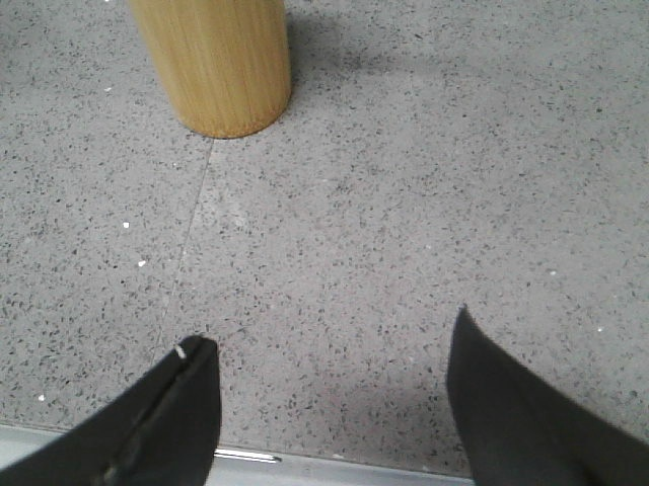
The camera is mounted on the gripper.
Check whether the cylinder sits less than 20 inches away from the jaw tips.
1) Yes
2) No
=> 1)
